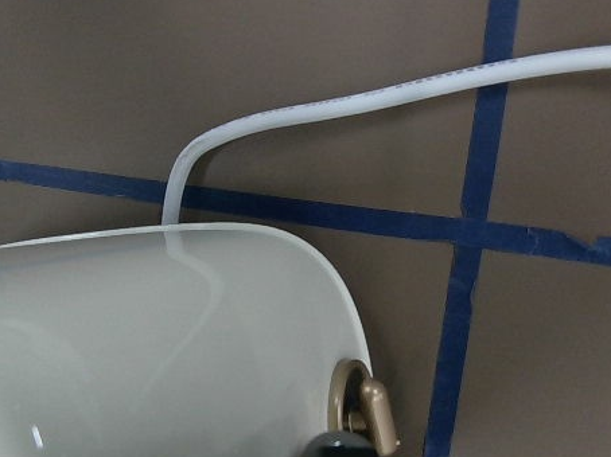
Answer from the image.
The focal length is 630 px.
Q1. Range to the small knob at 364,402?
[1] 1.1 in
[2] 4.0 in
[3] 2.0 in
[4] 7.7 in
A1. 4

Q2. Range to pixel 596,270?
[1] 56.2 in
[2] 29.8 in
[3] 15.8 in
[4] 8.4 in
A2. 4

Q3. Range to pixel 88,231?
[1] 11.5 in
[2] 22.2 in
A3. 1

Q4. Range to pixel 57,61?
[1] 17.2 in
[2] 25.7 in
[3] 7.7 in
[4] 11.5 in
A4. 4

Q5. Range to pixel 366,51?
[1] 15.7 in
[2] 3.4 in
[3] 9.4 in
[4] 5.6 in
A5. 3

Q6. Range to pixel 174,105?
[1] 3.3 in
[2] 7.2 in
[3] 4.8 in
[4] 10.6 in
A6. 4

